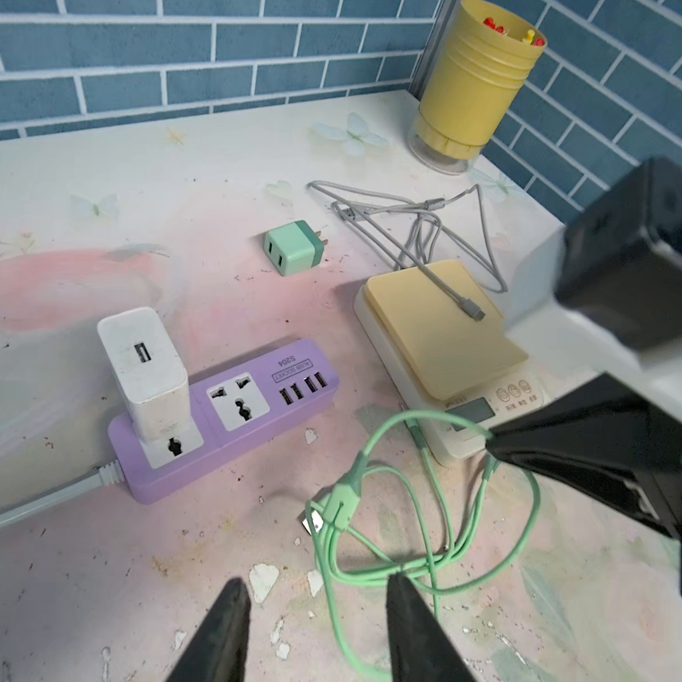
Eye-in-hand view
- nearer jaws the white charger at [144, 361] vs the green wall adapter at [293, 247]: The white charger
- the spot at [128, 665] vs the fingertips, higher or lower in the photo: Lower
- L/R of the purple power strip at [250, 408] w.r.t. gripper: Left
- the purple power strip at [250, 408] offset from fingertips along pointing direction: 160 millimeters
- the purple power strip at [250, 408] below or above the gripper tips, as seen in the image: Above
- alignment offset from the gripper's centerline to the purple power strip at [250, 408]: Left 45 millimeters, then down 56 millimeters
